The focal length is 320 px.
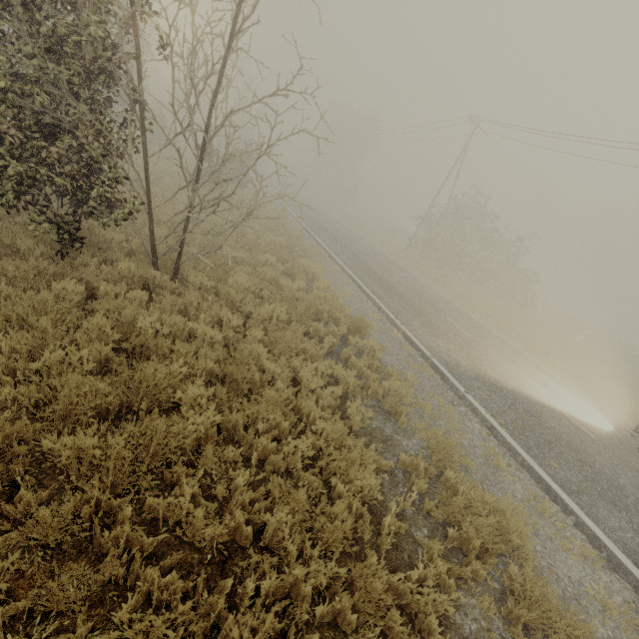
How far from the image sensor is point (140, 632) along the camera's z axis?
95.2 inches

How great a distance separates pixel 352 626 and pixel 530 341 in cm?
1795

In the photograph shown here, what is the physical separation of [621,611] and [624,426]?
8934 mm

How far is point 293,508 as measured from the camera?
12.4ft

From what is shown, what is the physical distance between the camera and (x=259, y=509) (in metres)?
3.66

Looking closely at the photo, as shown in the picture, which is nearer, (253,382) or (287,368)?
(253,382)

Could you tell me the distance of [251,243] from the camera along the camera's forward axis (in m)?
11.8

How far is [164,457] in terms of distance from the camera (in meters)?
3.69

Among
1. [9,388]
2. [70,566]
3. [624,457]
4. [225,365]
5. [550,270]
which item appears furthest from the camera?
[550,270]

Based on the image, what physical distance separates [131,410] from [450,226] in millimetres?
28045

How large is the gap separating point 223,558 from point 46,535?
158 cm

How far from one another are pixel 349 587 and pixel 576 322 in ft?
100

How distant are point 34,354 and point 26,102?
13.4 ft

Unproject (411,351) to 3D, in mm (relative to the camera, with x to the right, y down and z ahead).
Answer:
(2733, 960, 9453)

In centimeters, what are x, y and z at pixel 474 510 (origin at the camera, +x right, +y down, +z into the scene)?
(212, 262, 437)

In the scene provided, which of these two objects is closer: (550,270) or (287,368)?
(287,368)

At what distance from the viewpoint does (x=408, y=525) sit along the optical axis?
14.3 feet

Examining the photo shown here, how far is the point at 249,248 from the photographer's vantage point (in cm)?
1196

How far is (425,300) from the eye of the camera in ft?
50.5

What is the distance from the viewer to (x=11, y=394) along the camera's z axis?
383 centimetres

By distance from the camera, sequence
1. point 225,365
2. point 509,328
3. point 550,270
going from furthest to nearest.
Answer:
point 550,270, point 509,328, point 225,365

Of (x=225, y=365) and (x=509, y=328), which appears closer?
(x=225, y=365)
